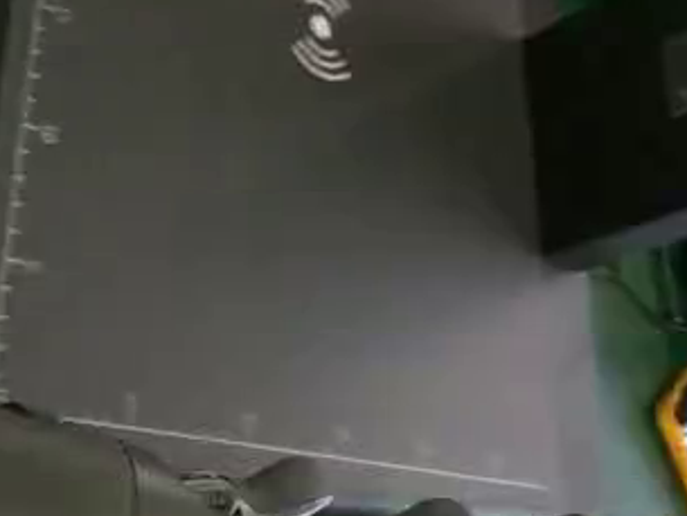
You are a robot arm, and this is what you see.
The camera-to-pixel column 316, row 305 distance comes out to 42.8 cm.
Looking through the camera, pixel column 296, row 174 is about 44.4 cm away.
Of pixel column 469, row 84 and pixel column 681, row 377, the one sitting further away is pixel column 681, row 377.
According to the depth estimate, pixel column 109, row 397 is 34.6 cm from the camera.
